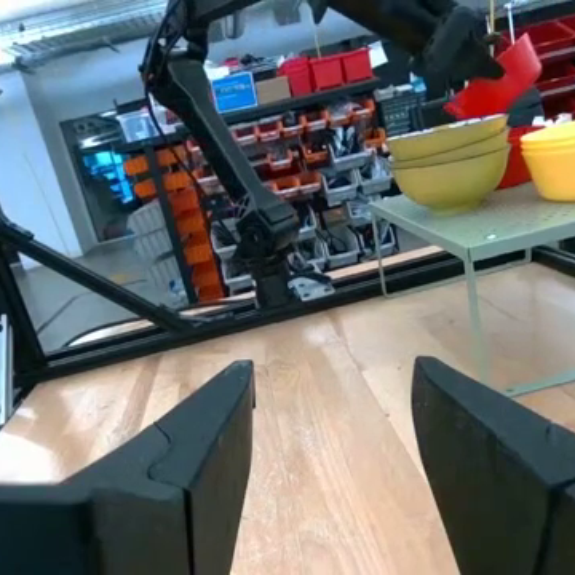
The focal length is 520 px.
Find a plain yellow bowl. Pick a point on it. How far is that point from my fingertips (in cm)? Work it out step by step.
Where the fingertips would meet: at (328, 378), depth: about 10.9 cm
Plain yellow bowl: at (452, 186), depth: about 48.5 cm
Forward = object depth - fingertip depth = 48.5 - 10.9 = 37.6 cm
Right of the fingertips: about 15.4 cm
Down from the fingertips: about -11.6 cm
Straight-line distance = sqrt(forward^2 + right^2 + down^2) = sqrt(37.6^2 + 15.4^2 + (-11.6)^2) = 42.3 cm
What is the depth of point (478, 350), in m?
0.43
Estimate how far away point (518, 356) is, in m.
0.49
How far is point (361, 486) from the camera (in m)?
0.37
